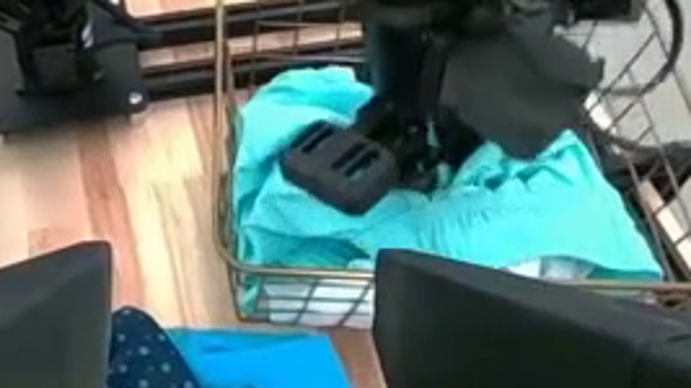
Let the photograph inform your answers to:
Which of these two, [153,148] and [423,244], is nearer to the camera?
[423,244]

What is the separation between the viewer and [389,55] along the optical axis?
424mm

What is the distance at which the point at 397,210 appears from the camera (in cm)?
47.4

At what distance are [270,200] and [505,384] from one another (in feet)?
1.322

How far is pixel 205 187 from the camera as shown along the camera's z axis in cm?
59.9

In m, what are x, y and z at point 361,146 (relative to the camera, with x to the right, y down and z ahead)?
(0.006, -0.024, 0.422)

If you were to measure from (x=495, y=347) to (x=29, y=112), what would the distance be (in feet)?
1.854

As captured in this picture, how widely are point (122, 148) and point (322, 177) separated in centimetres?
24.5

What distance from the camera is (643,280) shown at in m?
0.516

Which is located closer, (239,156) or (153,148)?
(239,156)

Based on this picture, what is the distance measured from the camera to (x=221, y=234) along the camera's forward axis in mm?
579

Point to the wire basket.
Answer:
(236,148)

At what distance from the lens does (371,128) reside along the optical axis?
0.432 metres

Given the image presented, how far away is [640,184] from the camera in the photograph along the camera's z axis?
2.112 feet

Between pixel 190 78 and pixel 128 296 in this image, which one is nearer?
pixel 128 296

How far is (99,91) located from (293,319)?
0.748 ft

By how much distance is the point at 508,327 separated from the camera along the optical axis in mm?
83

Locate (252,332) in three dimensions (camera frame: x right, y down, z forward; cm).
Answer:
(-5.6, 8.1, 49.6)
